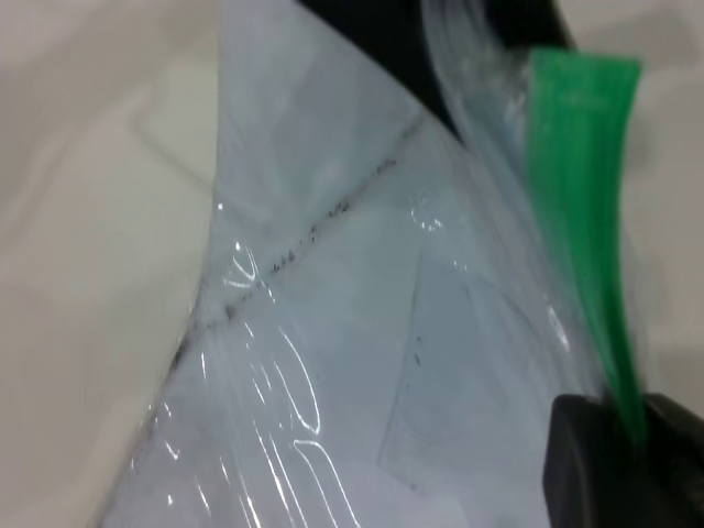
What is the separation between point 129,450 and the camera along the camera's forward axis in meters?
0.309

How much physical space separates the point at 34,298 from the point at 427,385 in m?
0.201

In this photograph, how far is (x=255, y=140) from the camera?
1.024ft

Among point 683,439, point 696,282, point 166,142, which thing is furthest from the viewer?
point 166,142

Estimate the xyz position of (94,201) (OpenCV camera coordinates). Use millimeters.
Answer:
(-124, -34, 332)

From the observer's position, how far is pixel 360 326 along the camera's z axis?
0.929 ft

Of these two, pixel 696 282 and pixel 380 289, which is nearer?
pixel 696 282

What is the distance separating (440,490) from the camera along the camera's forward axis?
0.259 m

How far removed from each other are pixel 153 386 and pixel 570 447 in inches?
9.50

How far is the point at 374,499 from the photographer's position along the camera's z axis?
0.267 meters

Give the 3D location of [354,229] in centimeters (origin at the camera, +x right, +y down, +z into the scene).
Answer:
(0.4, -1.8, 28.9)

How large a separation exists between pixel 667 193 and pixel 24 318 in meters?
0.295

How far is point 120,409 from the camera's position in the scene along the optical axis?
1.031ft

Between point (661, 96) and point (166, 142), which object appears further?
point (166, 142)

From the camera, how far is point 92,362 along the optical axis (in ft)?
1.054

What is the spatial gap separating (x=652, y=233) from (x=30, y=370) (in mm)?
285

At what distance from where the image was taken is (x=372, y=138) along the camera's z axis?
0.288 m

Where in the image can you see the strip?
(582,186)
